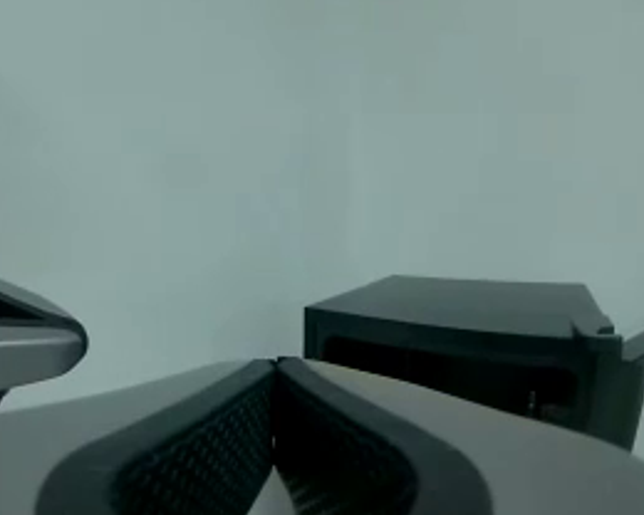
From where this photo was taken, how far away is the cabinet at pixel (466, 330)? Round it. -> I'd say 43cm.
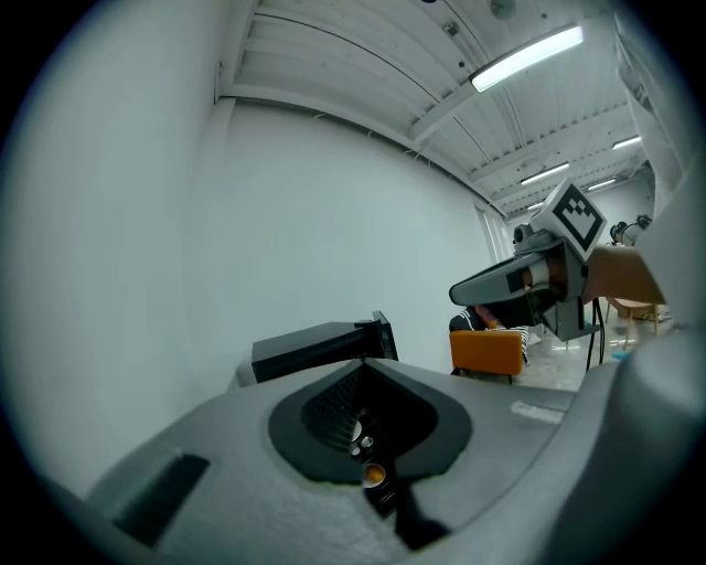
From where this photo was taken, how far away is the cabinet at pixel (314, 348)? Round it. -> I'd say 43cm.
